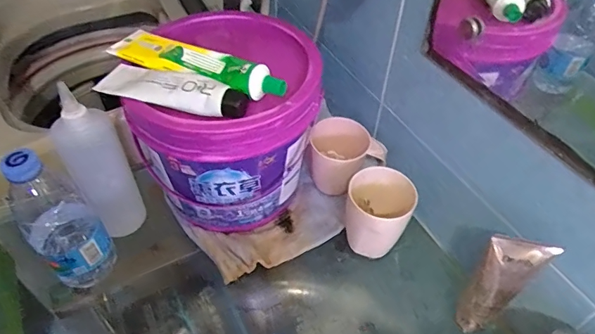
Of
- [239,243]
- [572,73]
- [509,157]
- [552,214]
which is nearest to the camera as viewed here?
[552,214]

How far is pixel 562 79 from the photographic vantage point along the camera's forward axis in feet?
2.623

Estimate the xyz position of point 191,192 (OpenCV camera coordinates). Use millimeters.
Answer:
(-125, 30, 512)

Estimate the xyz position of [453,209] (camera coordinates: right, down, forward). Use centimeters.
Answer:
(20.1, 5.5, 56.7)

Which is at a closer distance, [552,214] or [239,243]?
[552,214]

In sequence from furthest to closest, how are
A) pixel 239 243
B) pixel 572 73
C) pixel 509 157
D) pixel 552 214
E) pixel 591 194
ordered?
pixel 572 73, pixel 239 243, pixel 509 157, pixel 552 214, pixel 591 194

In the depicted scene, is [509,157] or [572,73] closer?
[509,157]

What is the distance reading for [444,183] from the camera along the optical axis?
0.578 m

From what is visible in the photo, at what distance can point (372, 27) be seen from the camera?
55.1 centimetres

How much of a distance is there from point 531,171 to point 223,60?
0.333m

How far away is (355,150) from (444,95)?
0.137 metres

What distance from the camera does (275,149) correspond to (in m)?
0.470

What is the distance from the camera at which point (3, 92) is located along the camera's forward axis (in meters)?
0.932

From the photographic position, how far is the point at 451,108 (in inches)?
20.71

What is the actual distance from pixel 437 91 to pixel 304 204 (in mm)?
230

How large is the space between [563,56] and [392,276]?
514 millimetres

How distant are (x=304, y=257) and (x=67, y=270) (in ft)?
0.918

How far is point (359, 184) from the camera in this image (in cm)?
53.7

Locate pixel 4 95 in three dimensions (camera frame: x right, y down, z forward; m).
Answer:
(-0.639, -0.155, 0.934)

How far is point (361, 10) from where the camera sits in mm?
556

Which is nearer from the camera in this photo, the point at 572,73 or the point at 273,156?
the point at 273,156

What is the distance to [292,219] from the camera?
23.49 inches

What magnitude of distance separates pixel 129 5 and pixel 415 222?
0.888 meters
